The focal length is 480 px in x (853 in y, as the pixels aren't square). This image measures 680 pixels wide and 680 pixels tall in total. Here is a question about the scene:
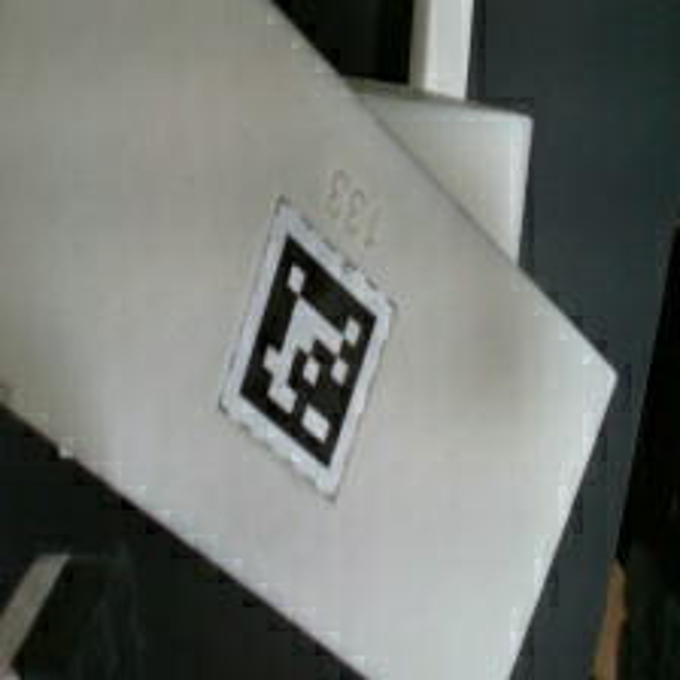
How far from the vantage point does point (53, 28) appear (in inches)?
3.07

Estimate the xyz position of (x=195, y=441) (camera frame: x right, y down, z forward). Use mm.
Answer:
(-28, 11, 91)

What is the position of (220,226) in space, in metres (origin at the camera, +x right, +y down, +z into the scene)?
(-0.022, -0.011, 0.086)

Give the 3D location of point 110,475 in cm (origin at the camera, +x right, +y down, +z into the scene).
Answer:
(-4.3, 1.5, 8.9)

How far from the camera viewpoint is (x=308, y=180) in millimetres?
87

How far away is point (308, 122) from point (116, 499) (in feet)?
0.76

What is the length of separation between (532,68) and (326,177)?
0.21 meters

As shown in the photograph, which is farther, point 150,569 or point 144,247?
point 150,569

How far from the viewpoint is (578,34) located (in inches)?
10.31

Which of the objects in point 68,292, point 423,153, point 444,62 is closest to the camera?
point 68,292

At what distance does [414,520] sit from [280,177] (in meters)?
0.05

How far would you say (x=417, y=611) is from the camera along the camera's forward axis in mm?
104

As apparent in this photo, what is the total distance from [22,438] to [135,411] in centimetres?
21.6

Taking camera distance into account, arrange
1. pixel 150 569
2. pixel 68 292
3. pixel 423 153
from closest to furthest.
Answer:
1. pixel 68 292
2. pixel 423 153
3. pixel 150 569

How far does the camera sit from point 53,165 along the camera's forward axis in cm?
8.1

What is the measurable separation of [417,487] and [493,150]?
57mm

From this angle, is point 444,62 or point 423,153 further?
point 444,62

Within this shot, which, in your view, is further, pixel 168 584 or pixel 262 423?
pixel 168 584

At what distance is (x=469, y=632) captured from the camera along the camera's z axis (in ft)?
0.35

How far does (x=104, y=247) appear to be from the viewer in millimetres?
84

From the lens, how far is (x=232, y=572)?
95 mm

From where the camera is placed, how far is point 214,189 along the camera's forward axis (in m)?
0.09
